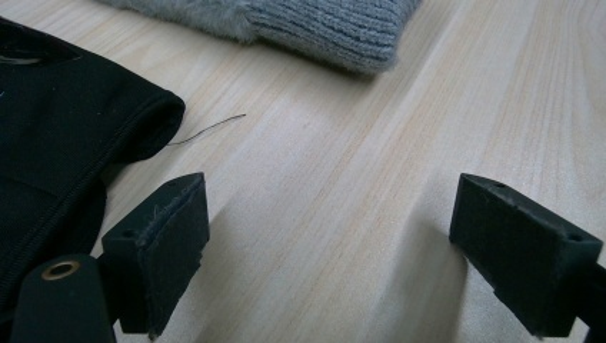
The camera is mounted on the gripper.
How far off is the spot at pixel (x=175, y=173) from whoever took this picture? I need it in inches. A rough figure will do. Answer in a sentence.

The z-distance from the camera to the spot at pixel (x=175, y=173) is 5 inches.

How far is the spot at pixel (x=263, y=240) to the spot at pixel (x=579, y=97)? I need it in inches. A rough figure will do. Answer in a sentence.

The actual distance between the spot at pixel (x=263, y=240) and the spot at pixel (x=579, y=97) is close to 6 inches.

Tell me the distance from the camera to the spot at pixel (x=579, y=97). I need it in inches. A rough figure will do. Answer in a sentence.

Along the camera's viewing axis, the spot at pixel (x=579, y=97) is 5 inches out.

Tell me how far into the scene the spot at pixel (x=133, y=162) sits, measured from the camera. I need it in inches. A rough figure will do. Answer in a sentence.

Looking through the camera, the spot at pixel (x=133, y=162) is about 5 inches away.

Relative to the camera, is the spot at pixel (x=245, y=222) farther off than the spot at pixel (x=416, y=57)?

no

